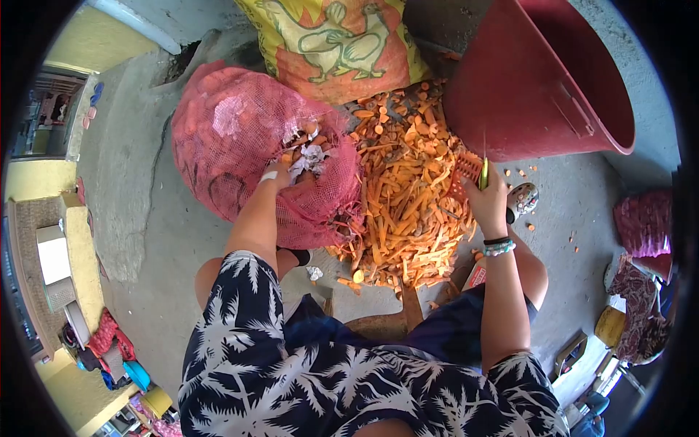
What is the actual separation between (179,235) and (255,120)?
28.25 inches

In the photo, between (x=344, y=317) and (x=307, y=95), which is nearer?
(x=307, y=95)

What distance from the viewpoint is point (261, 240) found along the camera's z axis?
0.31 m

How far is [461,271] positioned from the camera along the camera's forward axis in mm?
713

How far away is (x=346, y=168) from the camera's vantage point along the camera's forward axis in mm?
569

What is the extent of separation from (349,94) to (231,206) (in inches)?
18.24

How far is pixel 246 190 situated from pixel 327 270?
38.9cm

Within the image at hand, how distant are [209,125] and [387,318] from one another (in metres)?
0.65

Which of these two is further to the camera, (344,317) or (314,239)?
(344,317)

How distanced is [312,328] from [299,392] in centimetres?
23.1

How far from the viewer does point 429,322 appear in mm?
387

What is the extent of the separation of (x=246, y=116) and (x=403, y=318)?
2.032 feet

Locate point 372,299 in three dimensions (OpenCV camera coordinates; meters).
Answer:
(0.090, 0.272, 0.751)

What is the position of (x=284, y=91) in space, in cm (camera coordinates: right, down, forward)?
(-18.0, -38.3, 55.8)

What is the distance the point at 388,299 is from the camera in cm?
74.6

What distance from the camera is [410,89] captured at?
0.66 m

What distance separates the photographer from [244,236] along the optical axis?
0.995 ft

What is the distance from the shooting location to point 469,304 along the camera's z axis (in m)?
0.34

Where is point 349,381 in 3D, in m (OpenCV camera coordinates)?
(0.003, 0.158, 0.182)

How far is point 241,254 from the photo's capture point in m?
0.26
